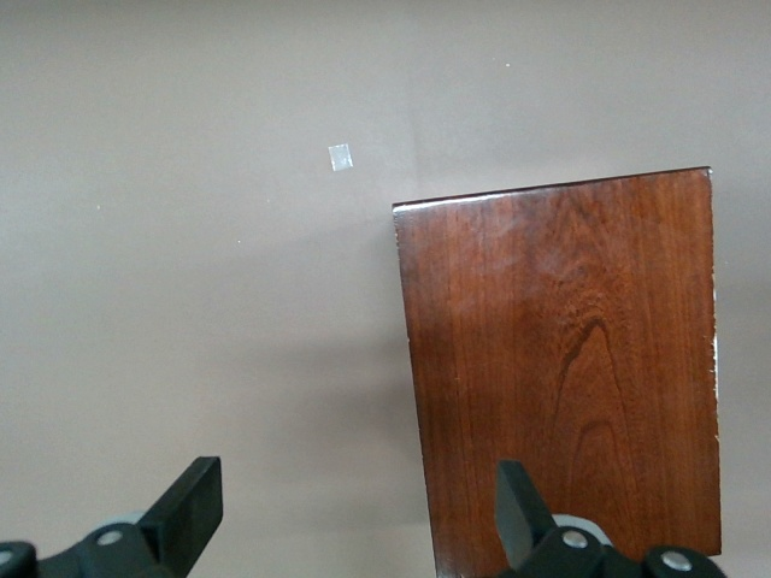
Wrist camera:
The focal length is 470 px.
Input: Is the target, the block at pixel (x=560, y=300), left or right of where the fingers are?
Output: right
Input: how far ahead along the gripper direction is the block
Roughly is fine.
Output: 223 mm
